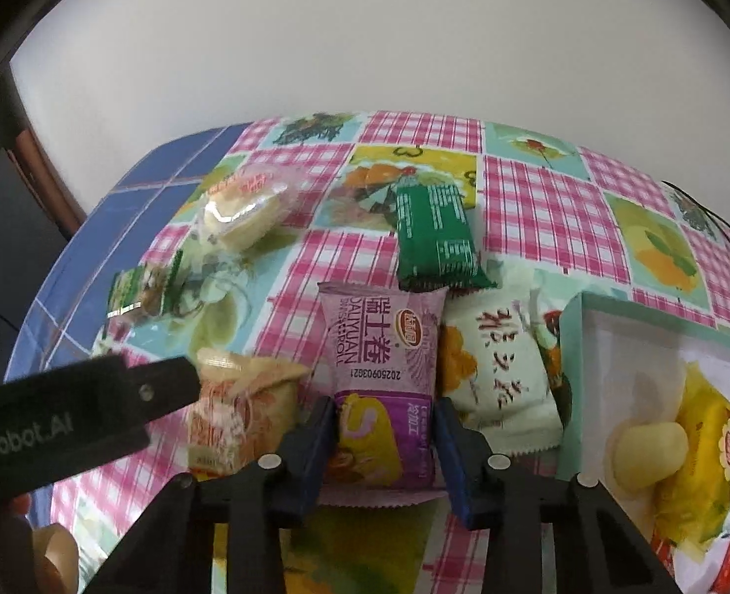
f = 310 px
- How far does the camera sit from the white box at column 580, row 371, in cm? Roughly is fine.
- 11cm.
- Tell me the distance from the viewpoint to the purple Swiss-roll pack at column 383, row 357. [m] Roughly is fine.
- 0.12m.
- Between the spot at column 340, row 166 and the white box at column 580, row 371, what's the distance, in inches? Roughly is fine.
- 10in.
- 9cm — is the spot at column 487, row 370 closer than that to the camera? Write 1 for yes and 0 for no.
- 0
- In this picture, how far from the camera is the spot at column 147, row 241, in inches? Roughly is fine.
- 10in.
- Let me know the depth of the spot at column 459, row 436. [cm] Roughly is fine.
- 9cm.
